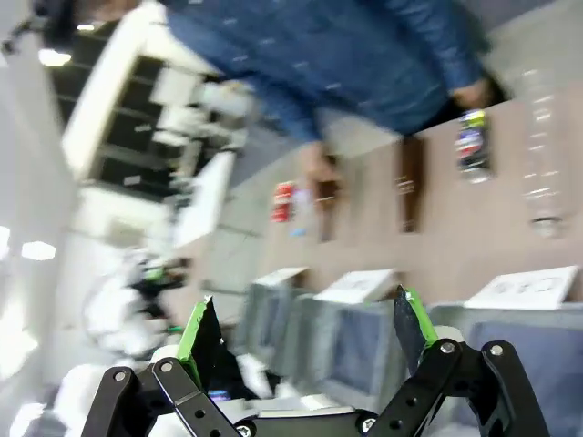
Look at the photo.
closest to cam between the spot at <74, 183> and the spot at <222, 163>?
The closer one is the spot at <222, 163>.

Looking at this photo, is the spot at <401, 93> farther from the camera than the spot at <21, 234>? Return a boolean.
false

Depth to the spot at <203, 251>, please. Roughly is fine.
Estimated at 2.0 metres.

